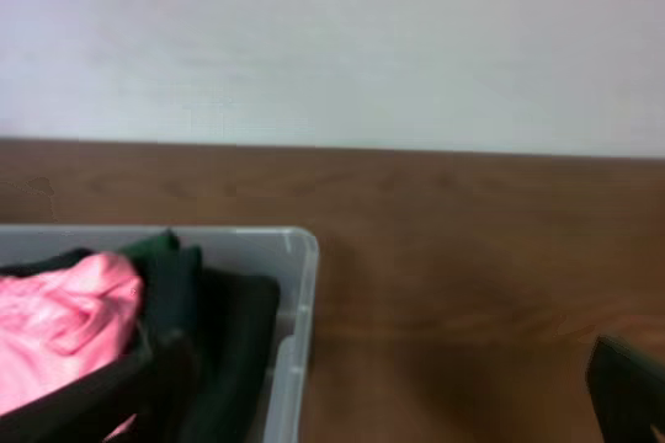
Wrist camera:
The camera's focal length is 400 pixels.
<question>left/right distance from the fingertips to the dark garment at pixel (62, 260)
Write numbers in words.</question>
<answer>Left by thirty centimetres</answer>
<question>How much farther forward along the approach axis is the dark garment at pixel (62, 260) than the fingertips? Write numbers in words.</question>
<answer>Twenty-four centimetres</answer>
